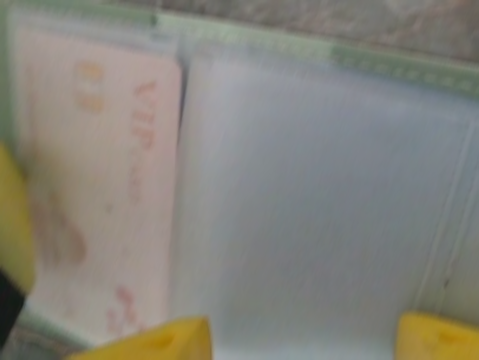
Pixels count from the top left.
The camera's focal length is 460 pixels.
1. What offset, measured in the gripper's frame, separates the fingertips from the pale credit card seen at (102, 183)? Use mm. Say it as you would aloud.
Fifty-one millimetres left / sixteen millimetres up / thirty-four millimetres forward
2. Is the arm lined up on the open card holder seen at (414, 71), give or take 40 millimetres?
No
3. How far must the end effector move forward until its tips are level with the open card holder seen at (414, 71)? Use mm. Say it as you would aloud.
Fifteen millimetres
